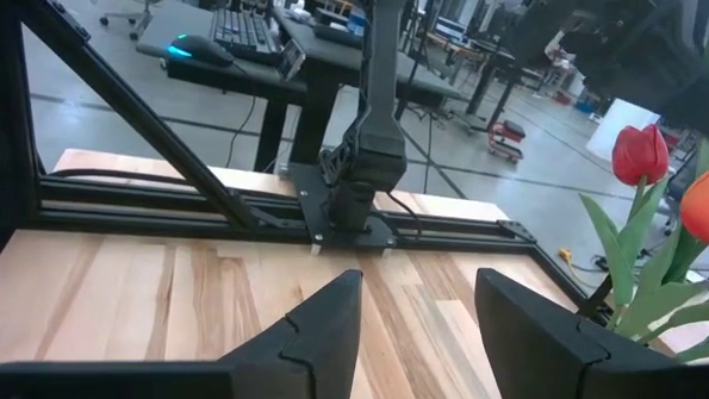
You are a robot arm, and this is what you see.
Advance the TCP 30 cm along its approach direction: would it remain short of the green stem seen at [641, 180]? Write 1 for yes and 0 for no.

0

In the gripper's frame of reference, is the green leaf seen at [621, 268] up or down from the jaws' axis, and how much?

The gripper should go 7.9 cm down.

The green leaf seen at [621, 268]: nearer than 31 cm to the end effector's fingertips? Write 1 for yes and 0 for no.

1

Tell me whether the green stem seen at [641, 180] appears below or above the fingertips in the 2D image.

The green stem seen at [641, 180] appears above the fingertips in the 2D image.

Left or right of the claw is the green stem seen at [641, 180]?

Hmm, right.

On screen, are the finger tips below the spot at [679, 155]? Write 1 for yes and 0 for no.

1.

